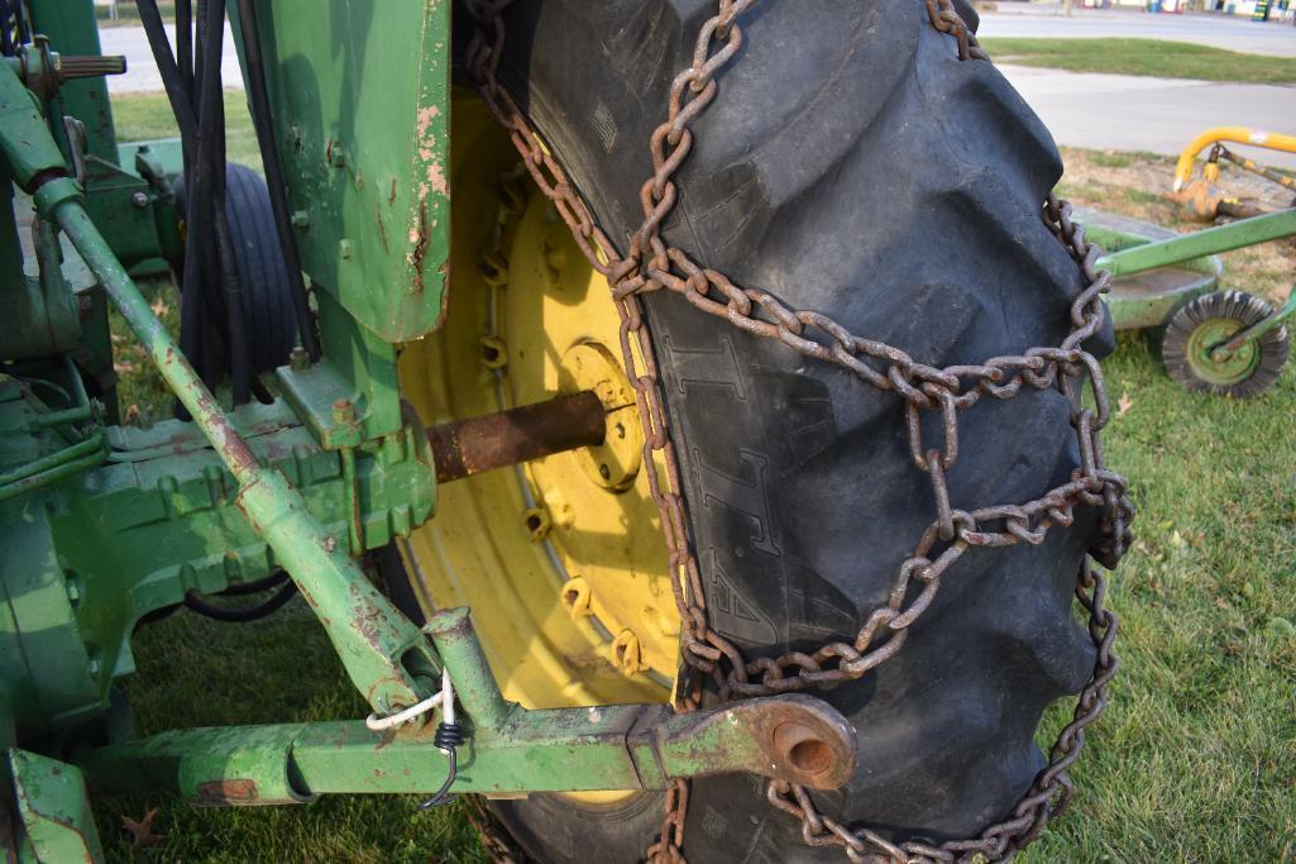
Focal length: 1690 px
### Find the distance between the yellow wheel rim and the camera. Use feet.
Roughly 8 ft from the viewpoint.

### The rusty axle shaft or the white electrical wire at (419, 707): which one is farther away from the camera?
It would be the rusty axle shaft.

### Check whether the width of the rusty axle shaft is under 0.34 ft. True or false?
True

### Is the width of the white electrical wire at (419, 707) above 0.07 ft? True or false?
False

